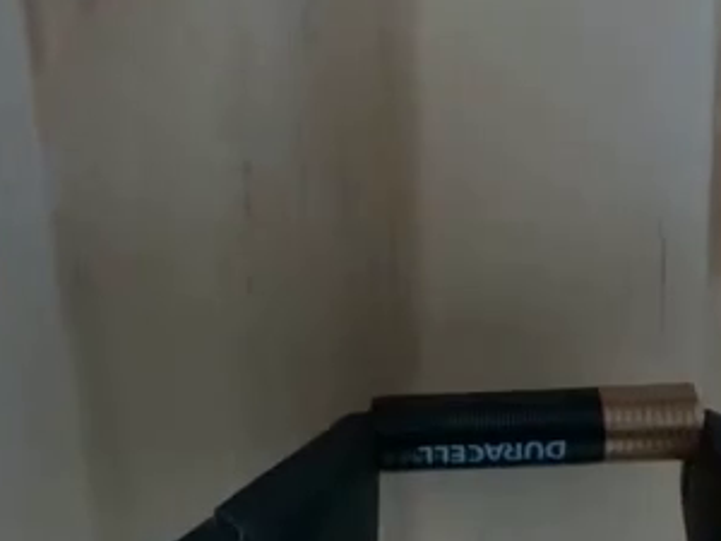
What's the camera's distance to the point at column 205, row 227? Round it. Answer in a sentence.
Answer:
The point at column 205, row 227 sits 0.11 metres from the camera.
What's the camera's distance to the point at column 553, row 244? Round it. Answer in a sentence.
Answer:
The point at column 553, row 244 sits 0.11 metres from the camera.
What's the camera's distance to the point at column 219, row 106? Round it. Answer in a sentence.
Answer:
The point at column 219, row 106 sits 0.11 metres from the camera.
What's the camera's distance to the point at column 373, row 294? Round it. Answer in a sentence.
Answer:
The point at column 373, row 294 sits 0.11 metres from the camera.
What's the camera's distance to the point at column 219, row 390? Round it. Answer in a sentence.
Answer:
The point at column 219, row 390 sits 0.11 metres from the camera.
What's the camera's distance to the point at column 349, row 474? Round it. Answer in a sentence.
Answer:
The point at column 349, row 474 sits 0.08 metres from the camera.
